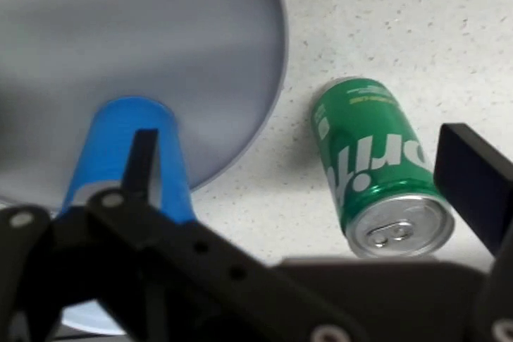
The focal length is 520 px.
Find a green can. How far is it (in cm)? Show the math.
Pixel: (396, 220)
Opposite edges: (331, 190), (421, 148)
Span in pixels = sqrt((421 - 331)^2 + (190 - 148)^2) = 99 px
True span: about 5.2 cm
Depth = focal length * true span / span in pixels = 520 * 5.2 / 99 = 27.3 cm
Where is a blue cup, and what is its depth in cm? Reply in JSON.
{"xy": [130, 114], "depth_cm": 31.1}
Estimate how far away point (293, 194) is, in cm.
38.4
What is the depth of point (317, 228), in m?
0.40
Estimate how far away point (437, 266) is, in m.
0.10
